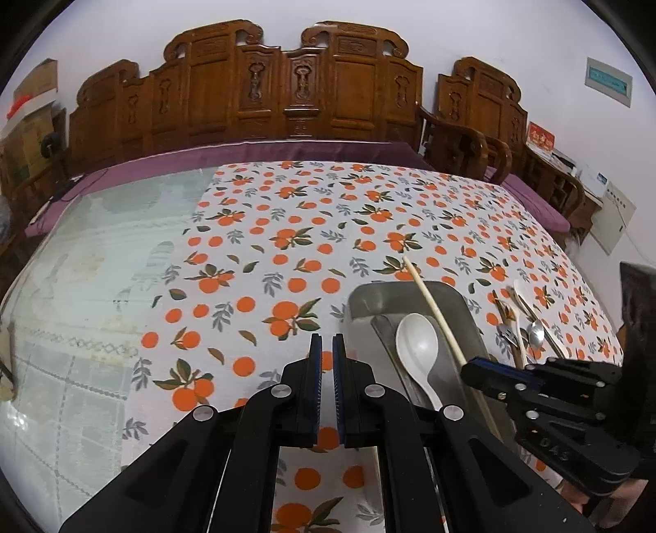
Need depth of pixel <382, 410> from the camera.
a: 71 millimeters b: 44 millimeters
a: 71 millimeters
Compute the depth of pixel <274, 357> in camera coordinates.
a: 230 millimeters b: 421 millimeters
a: 230 millimeters
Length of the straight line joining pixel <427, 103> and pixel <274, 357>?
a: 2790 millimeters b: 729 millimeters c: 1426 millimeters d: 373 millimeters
c: 1426 millimeters
